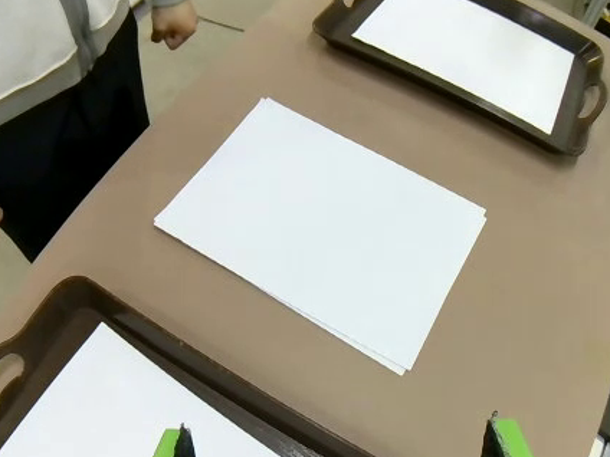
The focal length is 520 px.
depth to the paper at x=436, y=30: 686 mm
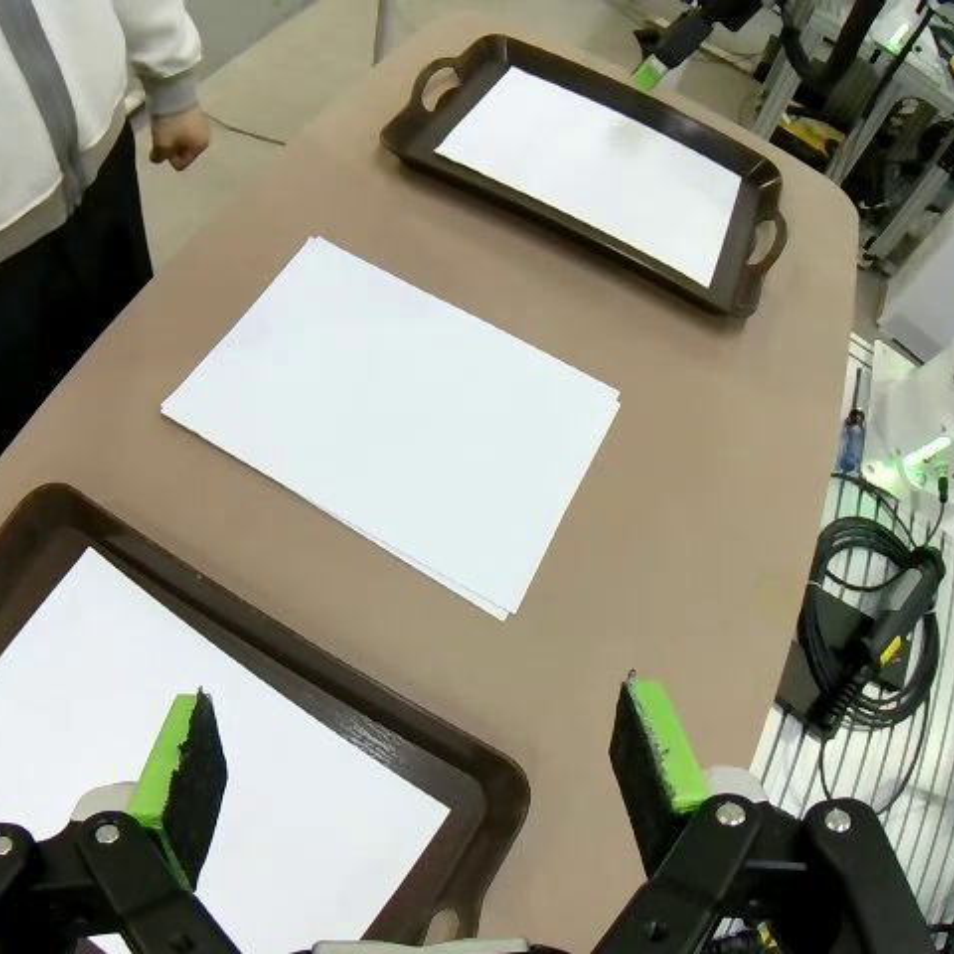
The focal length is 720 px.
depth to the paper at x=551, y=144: 686 mm
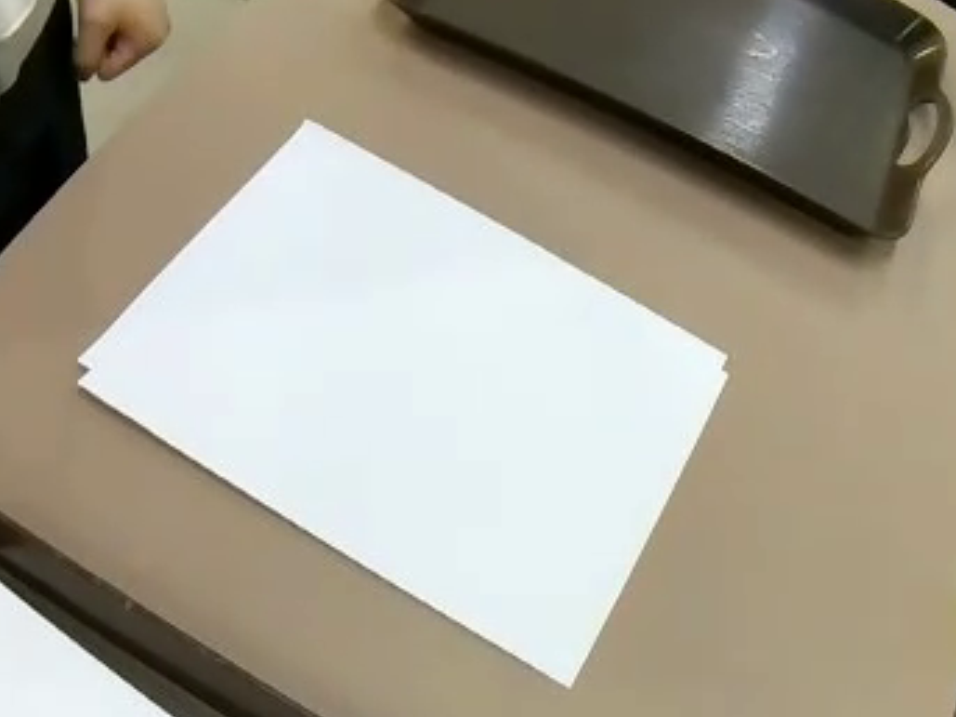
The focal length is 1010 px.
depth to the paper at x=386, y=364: 540 mm
